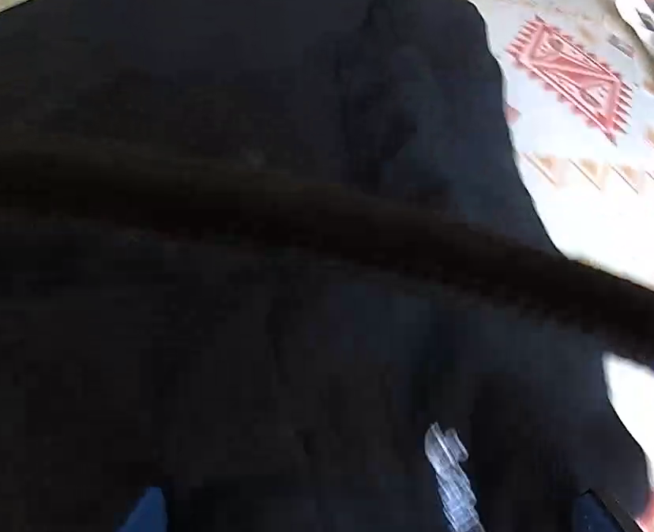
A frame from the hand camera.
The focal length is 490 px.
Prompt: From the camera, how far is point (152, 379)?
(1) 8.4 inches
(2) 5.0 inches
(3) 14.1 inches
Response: (2)

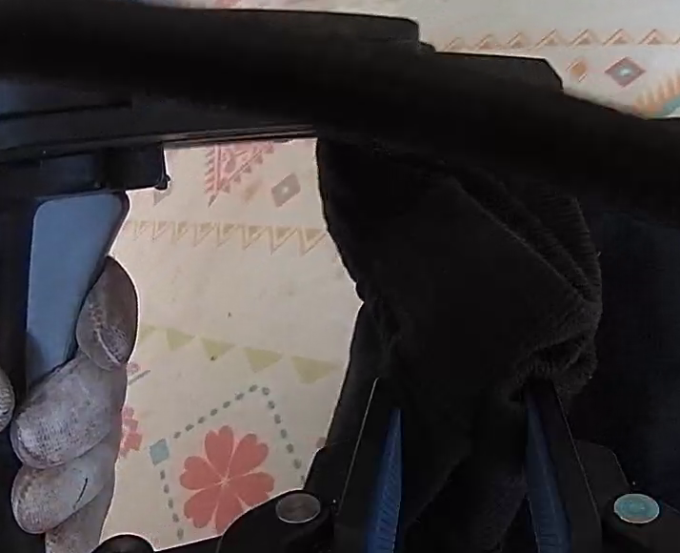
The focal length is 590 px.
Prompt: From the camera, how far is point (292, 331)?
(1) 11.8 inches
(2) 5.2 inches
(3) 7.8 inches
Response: (1)

